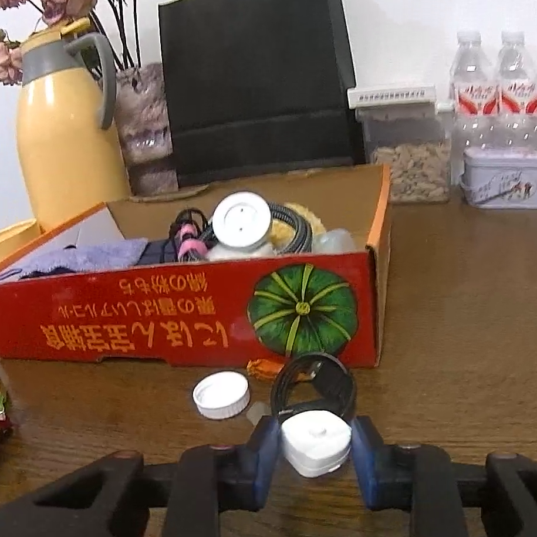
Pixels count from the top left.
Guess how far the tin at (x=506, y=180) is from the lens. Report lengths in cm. ~45.6 centimeters
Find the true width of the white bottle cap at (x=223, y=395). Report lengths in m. ~0.031 meters
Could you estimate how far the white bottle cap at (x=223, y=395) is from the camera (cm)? ~22.2 centimeters
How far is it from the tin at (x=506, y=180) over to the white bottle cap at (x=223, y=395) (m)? ~0.409 meters
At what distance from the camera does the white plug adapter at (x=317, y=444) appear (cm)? ~12.9 centimeters
